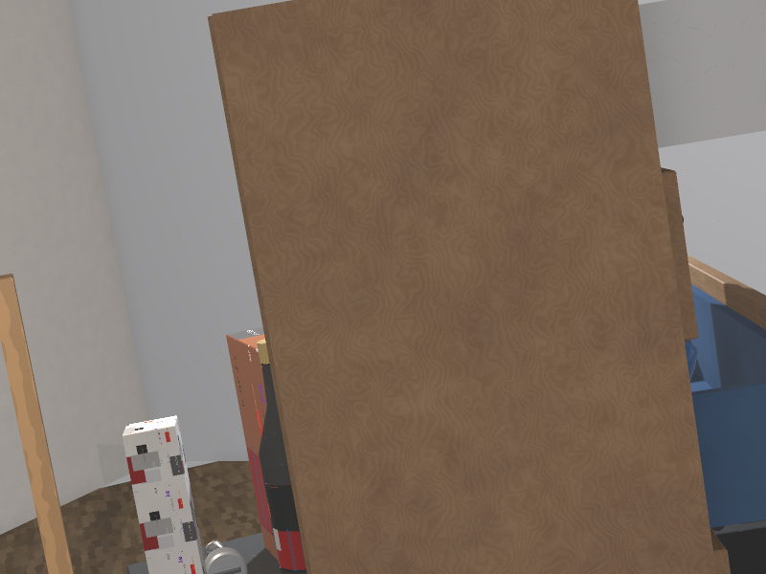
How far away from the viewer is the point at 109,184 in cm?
563.6

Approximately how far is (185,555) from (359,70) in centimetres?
51.5

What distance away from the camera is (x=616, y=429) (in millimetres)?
741

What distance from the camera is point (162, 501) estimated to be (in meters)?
1.064

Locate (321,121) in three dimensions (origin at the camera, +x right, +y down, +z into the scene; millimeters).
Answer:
(-34, -93, 722)

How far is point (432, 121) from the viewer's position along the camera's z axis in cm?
72.0

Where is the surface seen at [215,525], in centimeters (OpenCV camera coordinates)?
(-60.4, 86.4, 467.6)

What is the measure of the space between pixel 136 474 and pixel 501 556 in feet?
1.341

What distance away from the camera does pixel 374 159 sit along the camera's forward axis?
724 millimetres

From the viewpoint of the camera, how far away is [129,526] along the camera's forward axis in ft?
15.900

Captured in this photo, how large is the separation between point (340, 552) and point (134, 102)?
4921 millimetres

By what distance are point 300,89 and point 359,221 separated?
81 mm

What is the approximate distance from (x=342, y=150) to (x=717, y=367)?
0.463m

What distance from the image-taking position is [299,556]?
1.063m

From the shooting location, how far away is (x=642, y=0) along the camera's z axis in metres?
4.281

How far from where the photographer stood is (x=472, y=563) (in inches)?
29.67

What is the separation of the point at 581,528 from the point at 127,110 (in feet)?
16.347

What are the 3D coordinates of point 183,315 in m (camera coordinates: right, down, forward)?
(-0.859, 0.122, 5.567)
